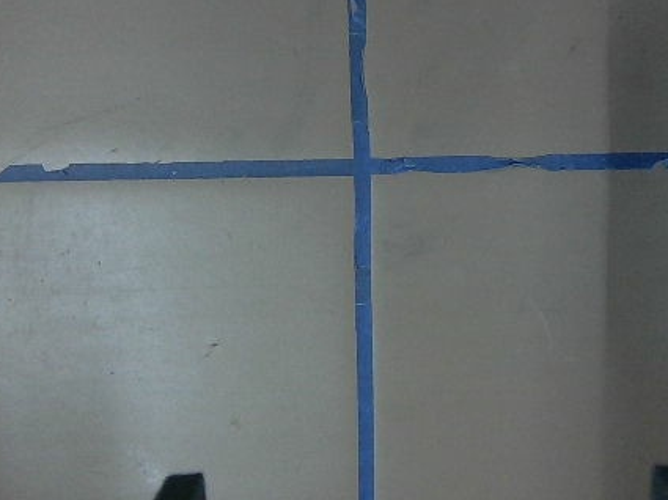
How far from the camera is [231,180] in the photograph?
441 mm

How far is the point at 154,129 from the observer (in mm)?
437

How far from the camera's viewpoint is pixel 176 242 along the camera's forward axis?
45.1cm

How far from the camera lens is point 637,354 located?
45.1cm

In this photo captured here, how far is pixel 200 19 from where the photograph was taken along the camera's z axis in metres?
0.422

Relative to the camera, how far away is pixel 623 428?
462mm

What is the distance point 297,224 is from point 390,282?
0.067 m

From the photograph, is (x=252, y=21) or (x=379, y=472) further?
(x=379, y=472)

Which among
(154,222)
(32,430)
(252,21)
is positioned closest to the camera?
(252,21)

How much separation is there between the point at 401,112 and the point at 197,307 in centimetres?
17.3

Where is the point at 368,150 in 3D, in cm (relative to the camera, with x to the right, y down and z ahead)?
(2.1, -5.9, 43.3)

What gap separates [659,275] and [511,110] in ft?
0.450

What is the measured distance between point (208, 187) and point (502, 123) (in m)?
0.180

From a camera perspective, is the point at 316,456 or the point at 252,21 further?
the point at 316,456

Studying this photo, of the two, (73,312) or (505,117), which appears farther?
(73,312)

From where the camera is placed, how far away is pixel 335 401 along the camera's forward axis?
46.8 centimetres

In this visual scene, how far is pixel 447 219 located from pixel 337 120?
0.292 feet

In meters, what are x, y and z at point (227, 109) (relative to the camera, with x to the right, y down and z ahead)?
(-0.063, -0.083, 0.432)

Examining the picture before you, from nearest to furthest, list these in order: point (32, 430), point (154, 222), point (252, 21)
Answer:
point (252, 21), point (154, 222), point (32, 430)

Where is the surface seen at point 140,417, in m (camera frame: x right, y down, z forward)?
(-0.123, 0.106, 0.477)

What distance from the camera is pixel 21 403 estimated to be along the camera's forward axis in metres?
0.479

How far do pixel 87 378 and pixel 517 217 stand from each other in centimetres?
28.7

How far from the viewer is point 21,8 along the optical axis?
16.78 inches
